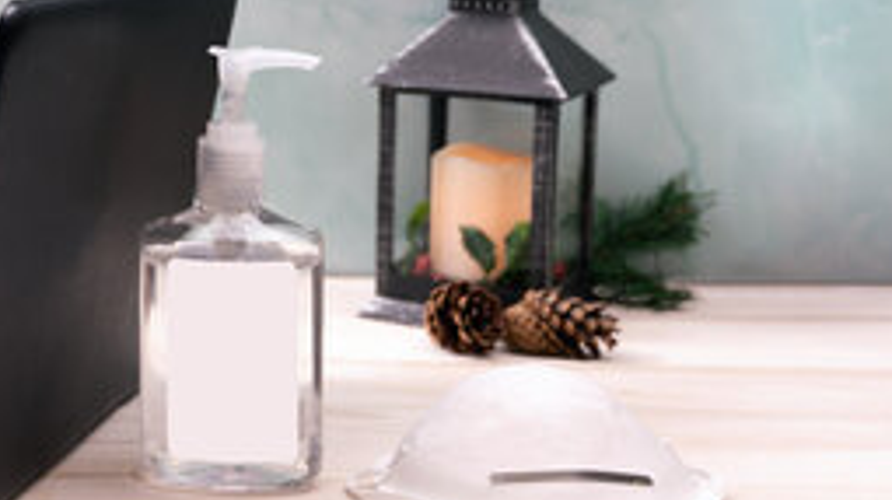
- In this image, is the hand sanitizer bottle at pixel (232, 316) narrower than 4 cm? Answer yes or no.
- no
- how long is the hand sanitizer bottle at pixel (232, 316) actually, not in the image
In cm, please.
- Around 16.9 cm, longest side.
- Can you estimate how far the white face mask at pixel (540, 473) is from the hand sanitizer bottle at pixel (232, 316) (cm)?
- Straight line: 12.9 cm.
